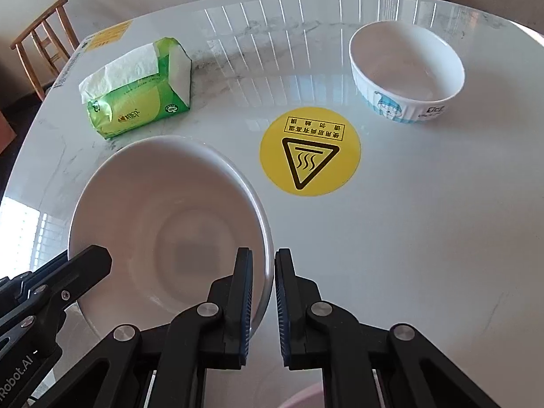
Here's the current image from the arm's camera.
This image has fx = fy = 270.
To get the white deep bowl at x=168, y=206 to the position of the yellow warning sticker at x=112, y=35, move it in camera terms 28.5 centimetres to the left, 35.5 centimetres up and 32.7 centimetres forward.
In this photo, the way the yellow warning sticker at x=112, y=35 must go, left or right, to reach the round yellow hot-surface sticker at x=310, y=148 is right.
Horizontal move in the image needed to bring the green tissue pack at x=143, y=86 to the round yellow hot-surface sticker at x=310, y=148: right.
